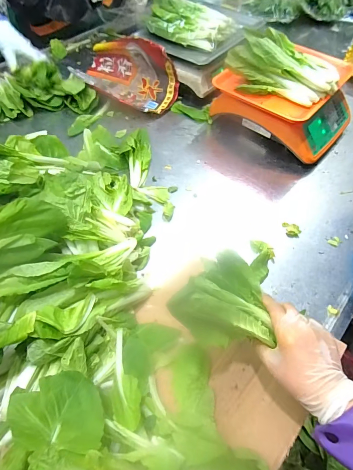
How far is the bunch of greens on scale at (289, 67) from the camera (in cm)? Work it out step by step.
Edge pixels: (245, 31), (337, 90)
Real size ≈ 23.5 cm
Size in the image = √((337 - 245)² + (90 - 31)²) = 109 px
Focal length ≈ 310 px
Depth = focal length × real size / size in the image = 310 × 23.5 / 109 = 66.8 cm
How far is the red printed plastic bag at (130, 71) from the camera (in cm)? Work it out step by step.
Edge pixels: (92, 47), (178, 93)
Real size ≈ 26.0 cm
Size in the image = √((178 - 92)² + (93 - 47)²) = 98 px
Depth = focal length × real size / size in the image = 310 × 26.0 / 98 = 82.2 cm
